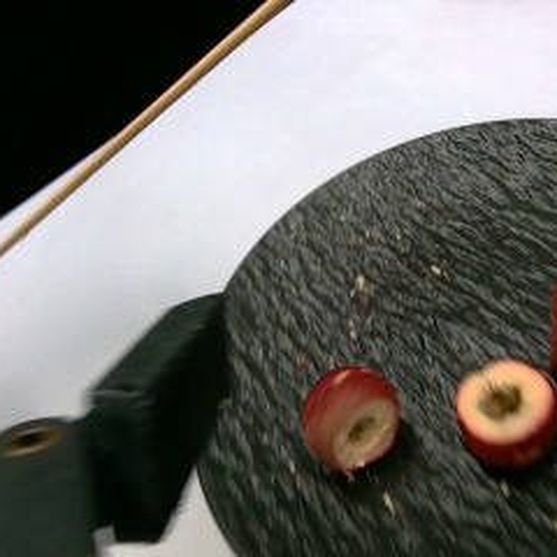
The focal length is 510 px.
Q: Measured side to side, is the red fruit located at (349, 414) larger than 0.062 m? Answer in JSON.
A: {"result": false}
Q: What depth would a depth sensor at the camera report for the black plate, in m? Answer in JSON.
A: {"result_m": 0.216}
